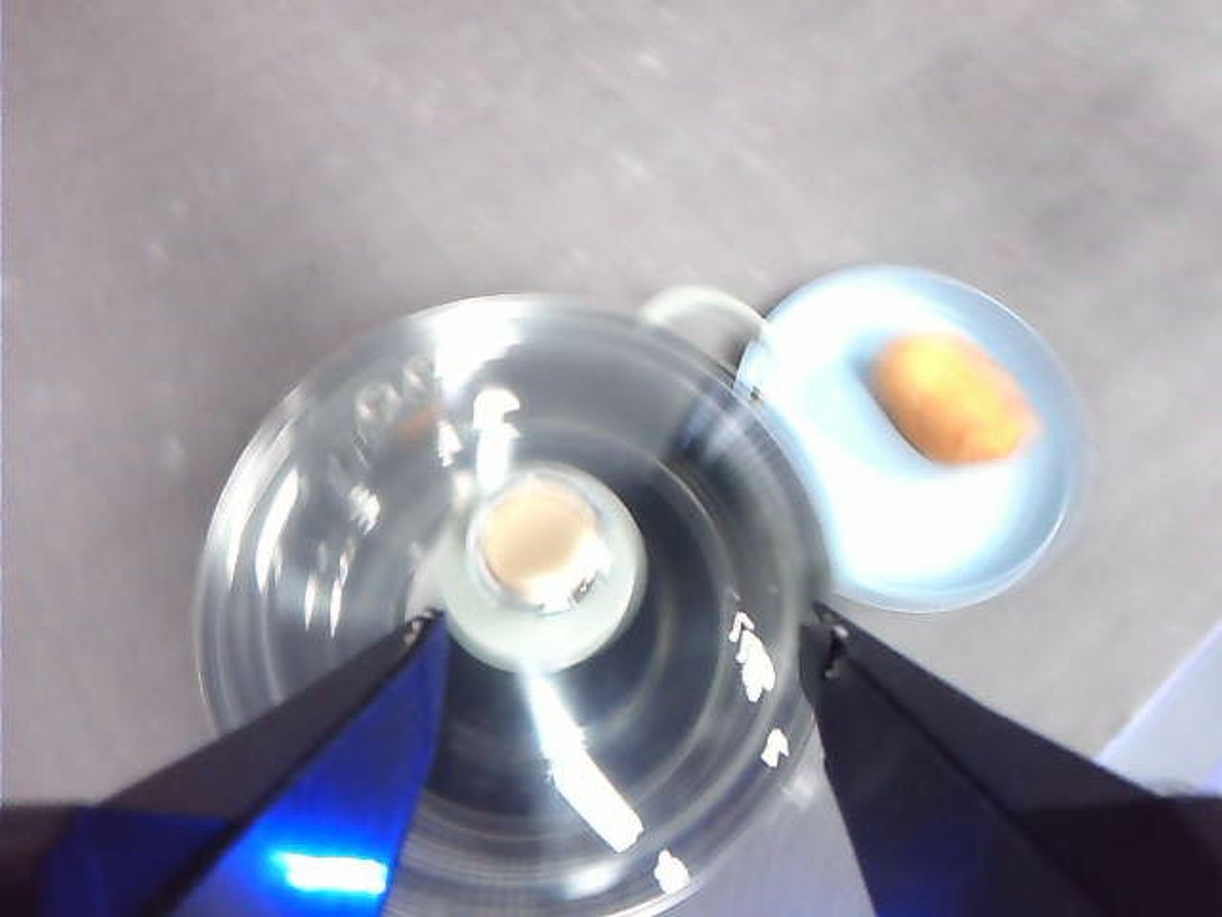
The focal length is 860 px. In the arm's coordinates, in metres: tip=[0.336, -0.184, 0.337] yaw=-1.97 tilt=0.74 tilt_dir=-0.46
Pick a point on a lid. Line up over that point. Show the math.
Lid: pixel (516, 593)
Where the gripper would land: (591, 759)
Offset right in the picture ~ -0.028 m
Offset up in the picture ~ 0.041 m
Picture right, in the arm's axes = (cos(yaw), sin(yaw)) = (cos(-1.97), sin(-1.97)) = (-0.389, -0.921)
Picture up, in the arm's axes = (-sin(yaw), cos(yaw)) = (0.921, -0.389)
Move = offset right * picture right + offset up * picture up = -0.028 * (-0.389, -0.921) + 0.041 * (0.921, -0.389) = (0.049, 0.010) m
Goal = tip + move = (0.336, -0.184) + (0.049, 0.010) = (0.385, -0.174) m
Distance to move = sqrt(0.049**2 + 0.010**2) = 0.050 m
Lined up before the move (within 0.02 m)? 0.050 >= 0.02, so no
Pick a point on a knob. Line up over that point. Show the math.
Knob: pixel (535, 543)
Where the gripper would land: (591, 759)
Offset right in the picture ~ -0.021 m
Offset up in the picture ~ 0.056 m
Picture right, in the arm's axes = (cos(yaw), sin(yaw)) = (cos(-1.97), sin(-1.97)) = (-0.389, -0.921)
Picture up, in the arm's axes = (-sin(yaw), cos(yaw)) = (0.921, -0.389)
Move = offset right * picture right + offset up * picture up = -0.021 * (-0.389, -0.921) + 0.056 * (0.921, -0.389) = (0.060, -0.002) m
Goal = tip + move = (0.336, -0.184) + (0.060, -0.002) = (0.396, -0.186) m
Distance to move = sqrt(0.060**2 + (-0.002)**2) = 0.060 m
Lined up before the move (within 0.02 m)? 0.060 >= 0.02, so no
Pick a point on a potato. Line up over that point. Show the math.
Potato: pixel (949, 398)
Where the gripper would land: (591, 759)
Offset right in the picture ~ 0.191 m
Offset up in the picture ~ 0.180 m
Picture right, in the arm's axes = (cos(yaw), sin(yaw)) = (cos(-1.97), sin(-1.97)) = (-0.389, -0.921)
Picture up, in the arm's axes = (-sin(yaw), cos(yaw)) = (0.921, -0.389)
Move = offset right * picture right + offset up * picture up = 0.191 * (-0.389, -0.921) + 0.180 * (0.921, -0.389) = (0.091, -0.246) m
Goal = tip + move = (0.336, -0.184) + (0.091, -0.246) = (0.427, -0.430) m
Distance to move = sqrt(0.091**2 + (-0.246)**2) = 0.262 m
Lined up before the move (within 0.02 m)? 0.262 >= 0.02, so no
